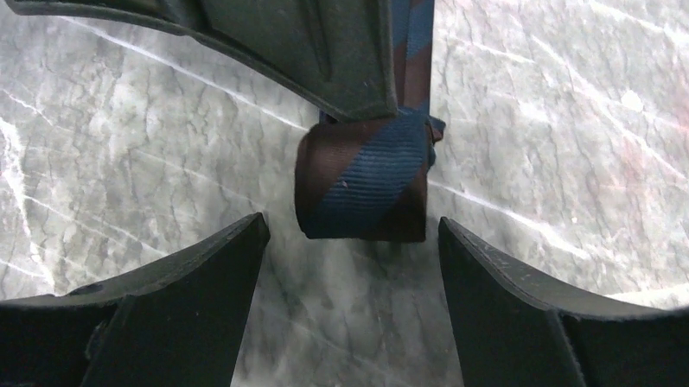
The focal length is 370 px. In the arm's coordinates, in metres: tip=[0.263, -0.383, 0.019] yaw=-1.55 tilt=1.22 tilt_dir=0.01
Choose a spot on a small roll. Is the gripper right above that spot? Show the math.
Small roll: pixel (363, 184)
Where the gripper would land: (350, 225)
Error right in the picture: about 0.005 m
Error up in the picture: about 0.004 m
Picture right, in the arm's axes = (cos(yaw), sin(yaw)) = (cos(-1.55), sin(-1.55)) = (0.021, -1.000)
Picture up, in the arm's axes = (-sin(yaw), cos(yaw)) = (1.000, 0.021)
Move = error right * picture right + error up * picture up = 0.005 * (0.021, -1.000) + 0.004 * (1.000, 0.021) = (0.004, -0.005) m
Target = tip + move = (0.263, -0.383) + (0.004, -0.005) = (0.267, -0.388) m
Distance to move = sqrt(0.004^2 + (-0.005)^2) = 0.006 m
Lined up (within 0.02 m)? 0.006 < 0.02, so yes
